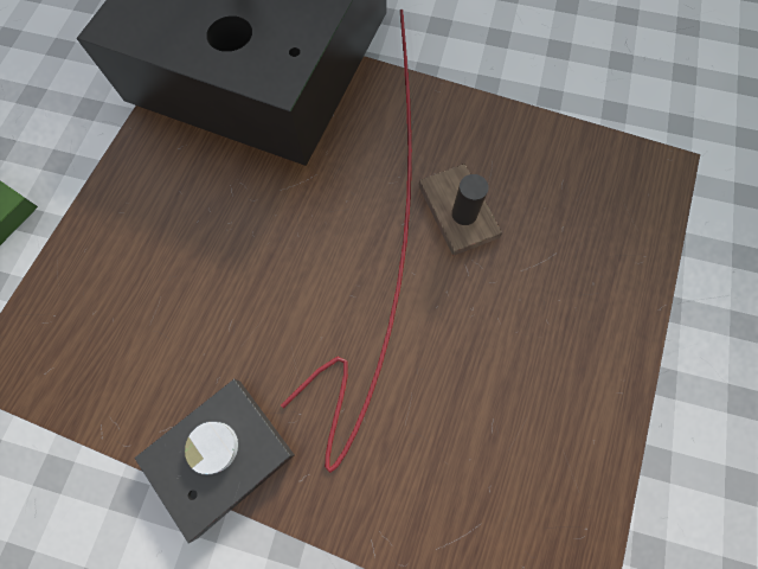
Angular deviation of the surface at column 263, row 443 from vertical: 90°
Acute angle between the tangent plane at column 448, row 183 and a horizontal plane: 0°
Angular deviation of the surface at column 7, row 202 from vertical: 90°
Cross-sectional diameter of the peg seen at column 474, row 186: 2 cm
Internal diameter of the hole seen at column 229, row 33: 3 cm
